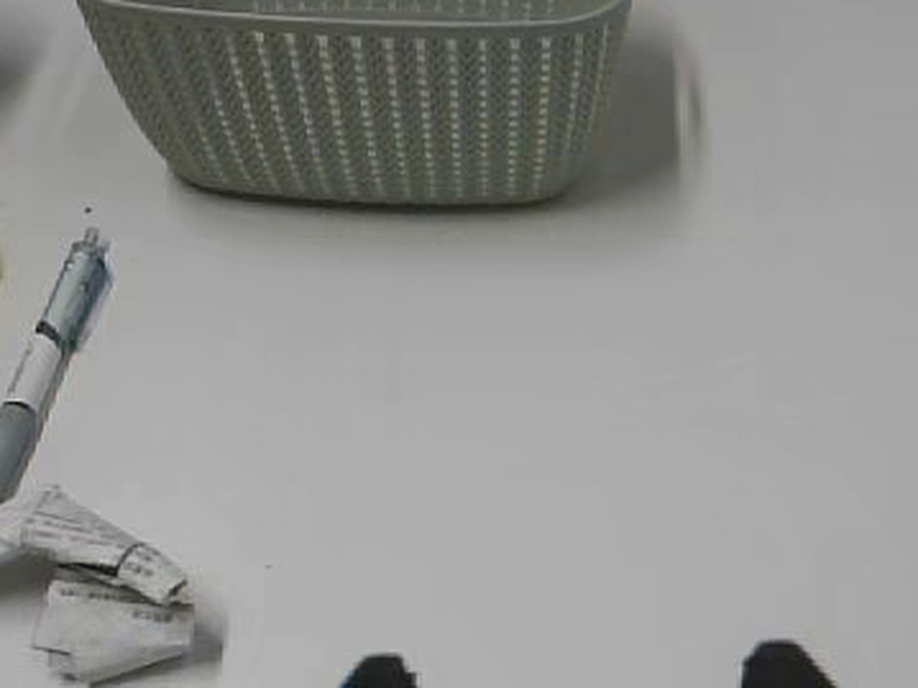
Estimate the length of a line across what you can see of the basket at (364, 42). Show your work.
Actual size: about 18.5 cm
Opposite edges: (103, 60), (614, 60)
Apparent size = 614 - 103 = 511 px
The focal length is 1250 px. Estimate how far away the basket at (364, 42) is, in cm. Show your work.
Distance = focal length * actual size / apparent size = 1250 * 18.5 / 511 = 45.3 cm
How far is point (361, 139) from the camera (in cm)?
46.8
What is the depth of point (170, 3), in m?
0.525
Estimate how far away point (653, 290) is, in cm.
47.8
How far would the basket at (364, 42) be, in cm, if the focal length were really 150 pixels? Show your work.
Distance = focal length * actual size / apparent size = 150 * 18.5 / 511 = 5.4 cm
